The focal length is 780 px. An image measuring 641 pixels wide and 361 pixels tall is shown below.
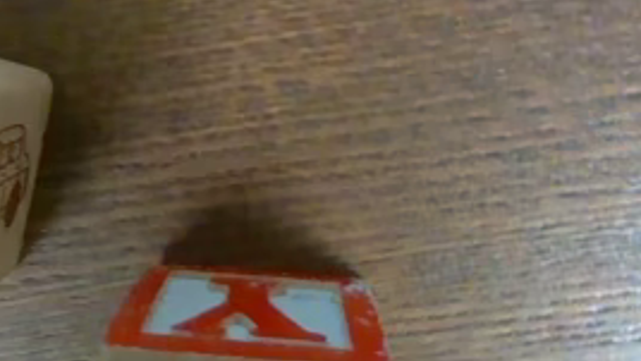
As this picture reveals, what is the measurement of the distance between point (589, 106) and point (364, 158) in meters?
0.031

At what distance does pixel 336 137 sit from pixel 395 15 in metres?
0.018

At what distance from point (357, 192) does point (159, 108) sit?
0.098ft

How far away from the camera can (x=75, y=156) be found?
107 millimetres

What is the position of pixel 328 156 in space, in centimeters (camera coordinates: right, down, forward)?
(0.1, -0.3, 10.8)

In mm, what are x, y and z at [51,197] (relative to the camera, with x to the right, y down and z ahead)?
(-38, 2, 108)

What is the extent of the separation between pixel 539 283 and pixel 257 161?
0.138ft

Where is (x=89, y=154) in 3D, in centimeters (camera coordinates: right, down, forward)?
(-3.3, -0.4, 10.7)

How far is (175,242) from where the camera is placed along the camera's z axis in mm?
109

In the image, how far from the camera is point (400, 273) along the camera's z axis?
0.111 metres

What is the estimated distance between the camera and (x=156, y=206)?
0.355 feet

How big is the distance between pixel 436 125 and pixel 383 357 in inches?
1.43

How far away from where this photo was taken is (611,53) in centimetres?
10.6

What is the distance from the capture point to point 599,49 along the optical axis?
0.348 feet

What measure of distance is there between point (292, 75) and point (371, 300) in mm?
32

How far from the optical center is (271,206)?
0.109 meters

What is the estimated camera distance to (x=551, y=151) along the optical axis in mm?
108

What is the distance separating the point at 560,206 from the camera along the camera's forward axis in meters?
0.109
